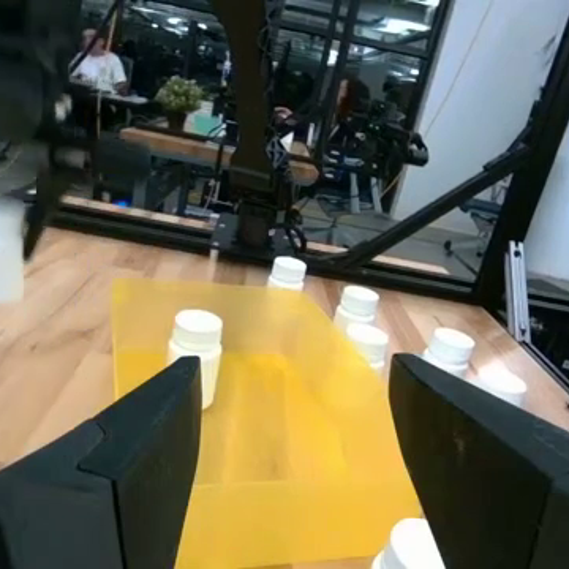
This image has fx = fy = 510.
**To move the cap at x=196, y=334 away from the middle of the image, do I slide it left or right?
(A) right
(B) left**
(B) left

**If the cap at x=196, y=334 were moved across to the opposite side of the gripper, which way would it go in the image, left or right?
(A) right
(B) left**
(A) right

